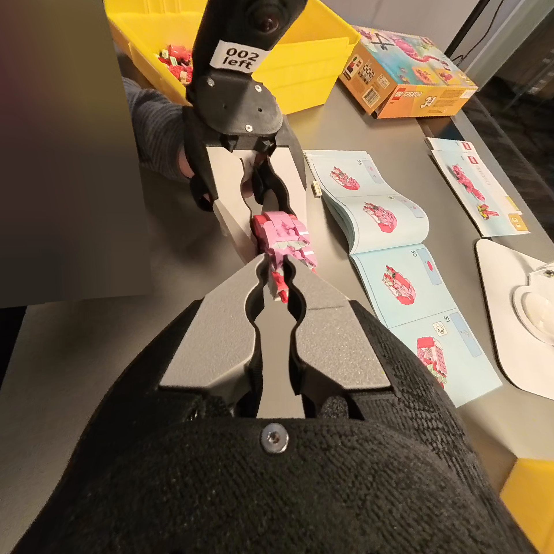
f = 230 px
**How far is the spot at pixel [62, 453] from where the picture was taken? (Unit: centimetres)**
Looks like 16.4 centimetres.

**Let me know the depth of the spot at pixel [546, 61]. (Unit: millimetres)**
2377 millimetres, roughly.

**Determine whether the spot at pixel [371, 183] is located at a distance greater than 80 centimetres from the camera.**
no

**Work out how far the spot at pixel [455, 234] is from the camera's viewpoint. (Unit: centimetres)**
It's roughly 37.2 centimetres from the lens.

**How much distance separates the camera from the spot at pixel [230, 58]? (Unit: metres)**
It's about 0.169 metres away.

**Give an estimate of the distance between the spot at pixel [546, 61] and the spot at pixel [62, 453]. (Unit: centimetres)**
Around 433.0 centimetres.

